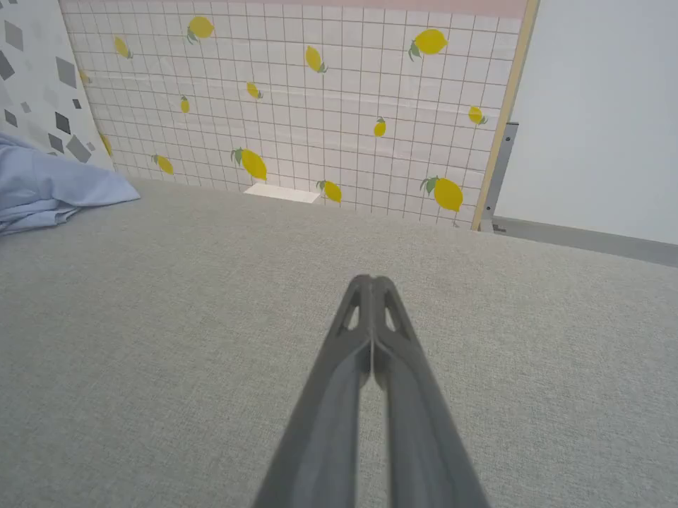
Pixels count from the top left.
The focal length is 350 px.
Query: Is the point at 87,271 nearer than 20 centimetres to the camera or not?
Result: No
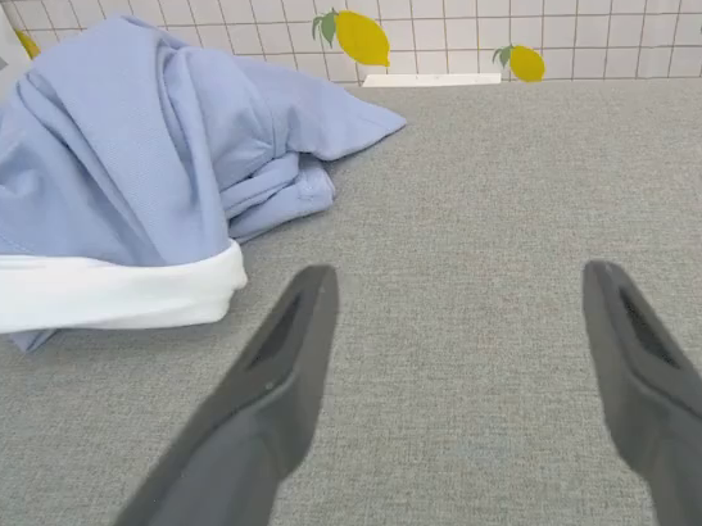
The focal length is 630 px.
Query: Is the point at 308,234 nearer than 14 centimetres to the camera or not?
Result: No
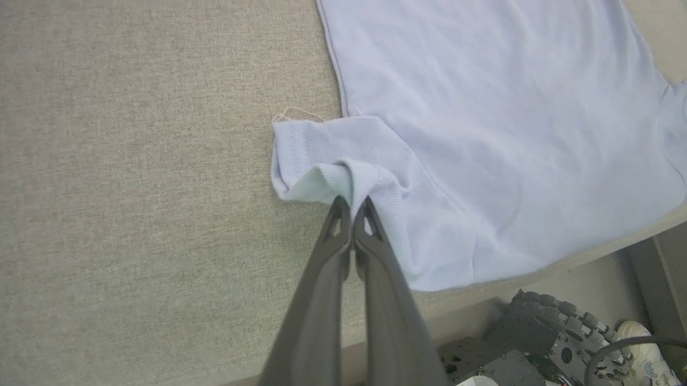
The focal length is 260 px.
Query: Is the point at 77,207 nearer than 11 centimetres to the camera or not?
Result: No
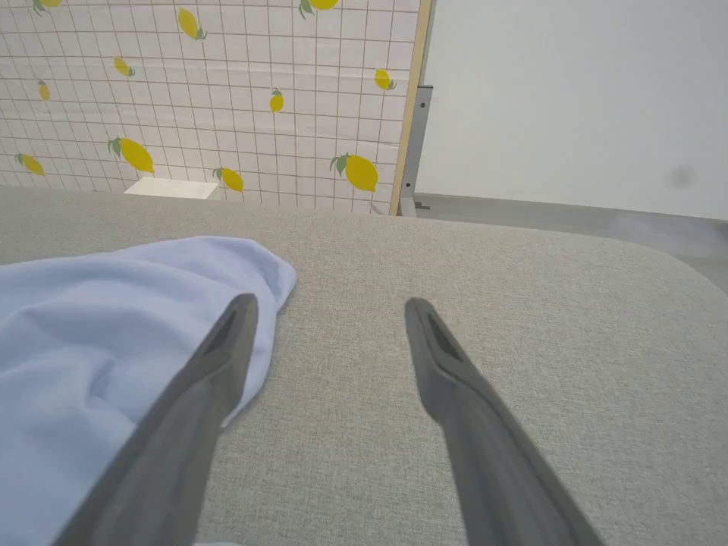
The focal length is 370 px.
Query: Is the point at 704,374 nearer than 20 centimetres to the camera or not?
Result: No
